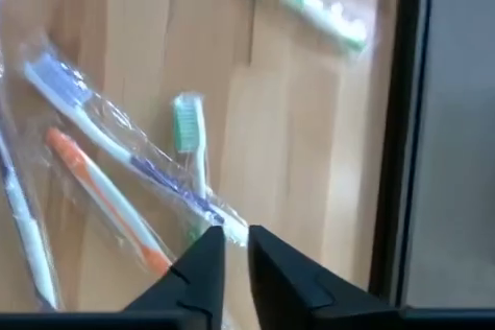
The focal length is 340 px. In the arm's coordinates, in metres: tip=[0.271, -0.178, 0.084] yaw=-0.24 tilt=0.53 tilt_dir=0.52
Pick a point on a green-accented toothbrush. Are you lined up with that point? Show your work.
Green-accented toothbrush: at (188, 102)
Where the gripper would land: (166, 216)
Gap right in the image ≈ 0.011 m
Gap up in the image ≈ 0.064 m
Image right, in the arm's axes = (cos(yaw), sin(yaw)) = (cos(-0.24), sin(-0.24)) = (0.971, -0.238)
Image up, in the arm's axes = (-sin(yaw), cos(yaw)) = (0.238, 0.971)
Move = gap right × image right + gap up × image up = 0.011 × (0.971, -0.238) + 0.064 × (0.238, 0.971) = (0.026, 0.060) m
New position = tip + move = (0.271, -0.178) + (0.026, 0.060) = (0.297, -0.118) m
Distance to move = √(0.026² + 0.060²) = 0.065 m
Lined up (within 0.02 m)? 0.065 ≥ 0.02, so no
